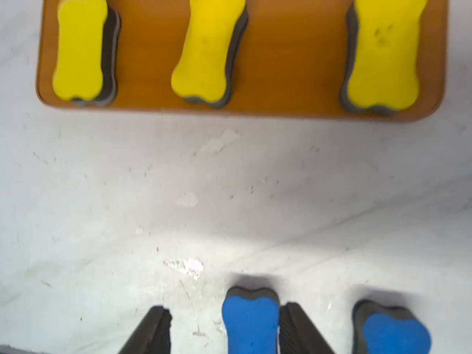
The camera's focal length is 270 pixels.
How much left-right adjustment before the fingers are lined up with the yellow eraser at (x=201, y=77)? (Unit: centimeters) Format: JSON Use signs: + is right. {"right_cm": -1.5}
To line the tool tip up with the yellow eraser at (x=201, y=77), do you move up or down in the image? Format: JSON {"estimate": "up"}
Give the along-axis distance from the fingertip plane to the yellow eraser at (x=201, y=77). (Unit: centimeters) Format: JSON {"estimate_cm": 11.7}
